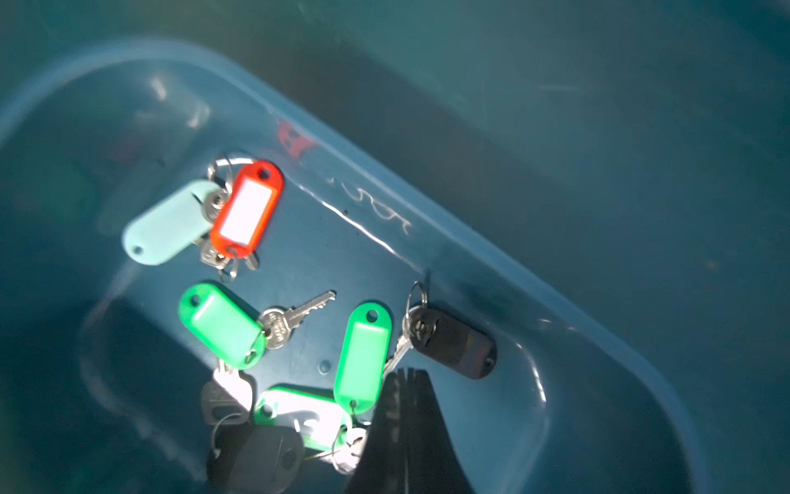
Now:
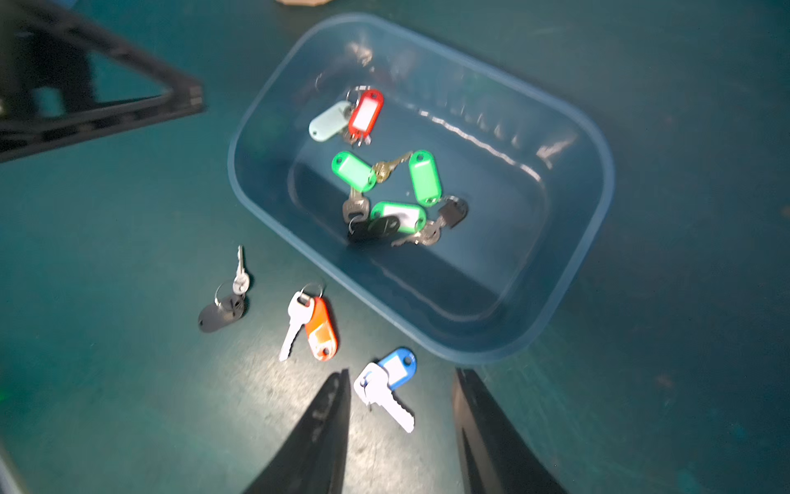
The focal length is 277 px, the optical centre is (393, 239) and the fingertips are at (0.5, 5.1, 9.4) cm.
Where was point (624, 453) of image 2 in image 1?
out of view
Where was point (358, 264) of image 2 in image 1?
out of view
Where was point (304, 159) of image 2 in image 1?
[126, 289]
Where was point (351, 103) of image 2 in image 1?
[218, 187]
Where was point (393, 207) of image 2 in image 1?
[297, 400]
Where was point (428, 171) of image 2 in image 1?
[375, 344]
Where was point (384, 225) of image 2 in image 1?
[275, 451]
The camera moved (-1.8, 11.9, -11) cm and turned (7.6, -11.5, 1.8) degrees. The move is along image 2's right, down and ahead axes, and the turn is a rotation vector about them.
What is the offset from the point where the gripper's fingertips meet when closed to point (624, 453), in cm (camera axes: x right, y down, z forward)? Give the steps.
In image 1: out of view, so can't triangulate
Depth ≈ 18.8 cm
Right of the camera ≈ 15.7 cm
Down from the camera ≈ 13.6 cm
Offset = (right, down, depth) - fingertips = (15.7, 13.6, 18.8) - (0.5, 5.1, 9.4) = (15.2, 8.5, 9.4) cm
Between the fingers? no
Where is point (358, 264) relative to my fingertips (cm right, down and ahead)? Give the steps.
In image 1: out of view, so can't triangulate
Depth ≈ 23.1 cm
Right of the camera ≈ -2.9 cm
Down from the camera ≈ 1.9 cm
Offset = (right, down, depth) - fingertips = (-2.9, 1.9, 23.1) - (0.5, 5.1, 9.4) = (-3.4, -3.2, 13.7) cm
Between the fingers? no
